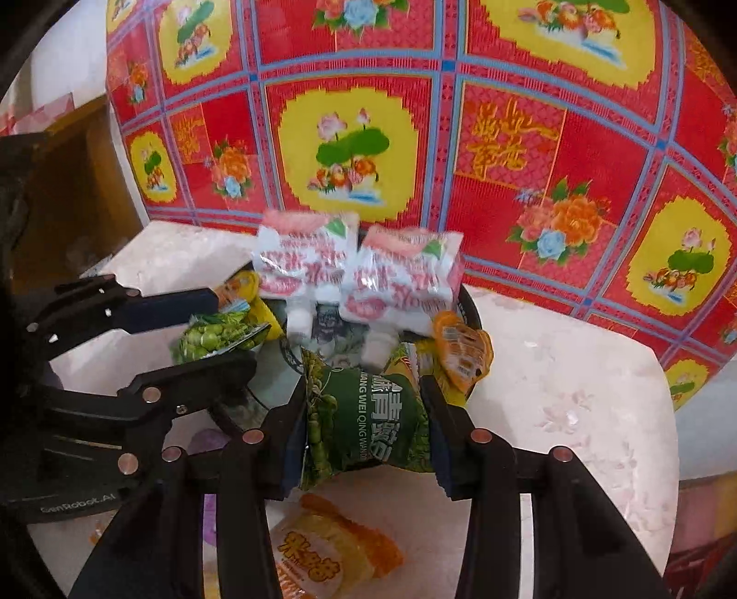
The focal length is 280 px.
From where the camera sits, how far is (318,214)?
19.2 cm

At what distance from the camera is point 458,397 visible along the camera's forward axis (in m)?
0.121

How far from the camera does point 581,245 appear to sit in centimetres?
16.0

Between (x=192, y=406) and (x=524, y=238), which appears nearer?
(x=192, y=406)

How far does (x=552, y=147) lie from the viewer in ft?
0.413

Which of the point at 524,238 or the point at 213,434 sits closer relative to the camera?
the point at 213,434

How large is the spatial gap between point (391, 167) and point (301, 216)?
73 mm

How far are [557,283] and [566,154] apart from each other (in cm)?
10.5

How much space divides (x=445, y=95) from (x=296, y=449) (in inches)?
7.64

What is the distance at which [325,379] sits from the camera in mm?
98

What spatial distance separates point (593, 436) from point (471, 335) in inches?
4.18

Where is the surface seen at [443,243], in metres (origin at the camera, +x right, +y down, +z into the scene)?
(0.044, -0.039, 0.164)

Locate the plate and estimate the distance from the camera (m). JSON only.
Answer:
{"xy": [468, 303], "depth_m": 0.170}

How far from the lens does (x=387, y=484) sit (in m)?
0.116

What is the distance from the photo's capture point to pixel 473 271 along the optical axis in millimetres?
218

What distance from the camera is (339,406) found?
0.285 feet

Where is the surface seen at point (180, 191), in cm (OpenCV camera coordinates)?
(-23.8, -14.8, 27.6)

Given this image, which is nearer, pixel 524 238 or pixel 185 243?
pixel 524 238
